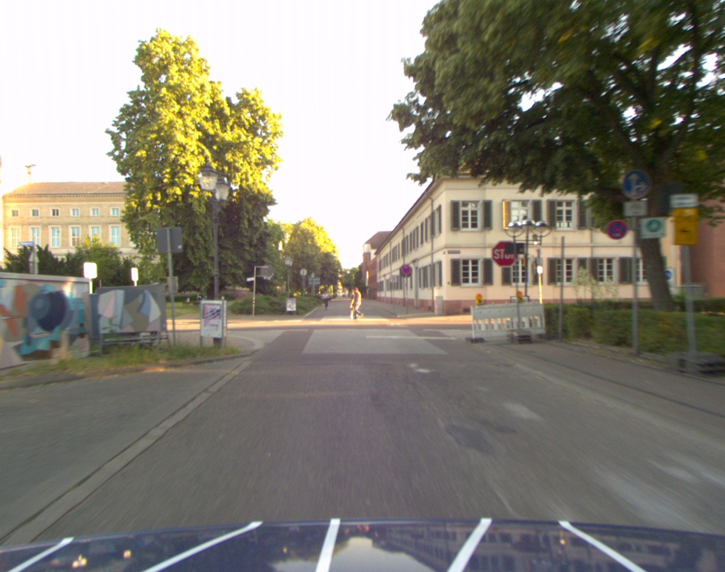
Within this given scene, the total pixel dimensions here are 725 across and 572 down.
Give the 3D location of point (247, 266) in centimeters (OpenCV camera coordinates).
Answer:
(-988, -164, 3722)

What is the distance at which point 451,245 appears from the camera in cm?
2715

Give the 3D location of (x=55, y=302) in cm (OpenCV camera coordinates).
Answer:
(-604, 32, 835)

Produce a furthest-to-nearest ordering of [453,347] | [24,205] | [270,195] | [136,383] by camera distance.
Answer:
[24,205]
[270,195]
[453,347]
[136,383]

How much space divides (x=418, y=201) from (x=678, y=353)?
26.8 metres

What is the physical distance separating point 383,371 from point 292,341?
577 cm

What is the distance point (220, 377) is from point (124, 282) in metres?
50.5

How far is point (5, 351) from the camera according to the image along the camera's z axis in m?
6.96

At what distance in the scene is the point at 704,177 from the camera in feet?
38.0

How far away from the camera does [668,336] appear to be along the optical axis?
9.04m

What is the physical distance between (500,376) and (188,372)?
6.31 m

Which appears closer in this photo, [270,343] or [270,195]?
[270,343]

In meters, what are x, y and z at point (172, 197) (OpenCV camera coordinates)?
(-13.99, -6.44, 31.85)

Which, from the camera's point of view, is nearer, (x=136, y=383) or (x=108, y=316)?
(x=136, y=383)

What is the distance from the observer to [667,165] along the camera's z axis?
32.9ft

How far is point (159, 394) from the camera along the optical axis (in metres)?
6.98

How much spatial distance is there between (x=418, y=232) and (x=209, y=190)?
2951cm

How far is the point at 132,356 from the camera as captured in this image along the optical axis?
8430mm

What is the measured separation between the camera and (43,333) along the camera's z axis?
7.97 m

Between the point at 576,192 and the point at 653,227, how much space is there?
1604 mm

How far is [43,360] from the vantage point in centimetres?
793

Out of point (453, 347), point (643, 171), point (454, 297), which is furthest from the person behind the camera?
point (454, 297)

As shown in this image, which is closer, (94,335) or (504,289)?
(94,335)
